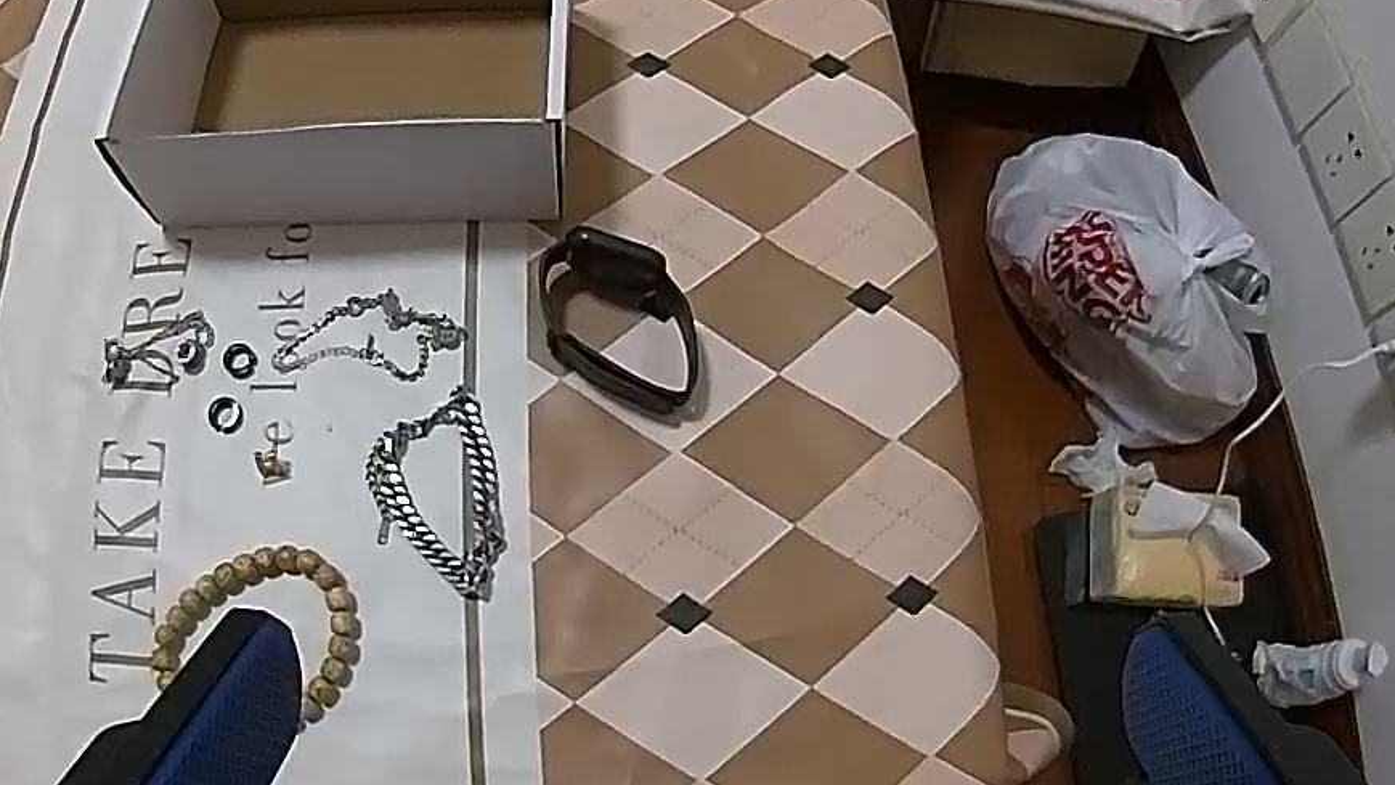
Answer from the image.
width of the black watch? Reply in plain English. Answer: The black watch measures 7.1 centimeters across.
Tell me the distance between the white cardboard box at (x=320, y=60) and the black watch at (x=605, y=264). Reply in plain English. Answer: The distance from the white cardboard box at (x=320, y=60) to the black watch at (x=605, y=264) is 17.8 centimeters.
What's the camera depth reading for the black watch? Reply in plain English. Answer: The black watch sits 37.2 centimeters from the camera.
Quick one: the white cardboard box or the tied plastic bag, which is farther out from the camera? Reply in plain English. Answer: In this photo, of the tied plastic bag and the white cardboard box, the more distant one is the tied plastic bag.
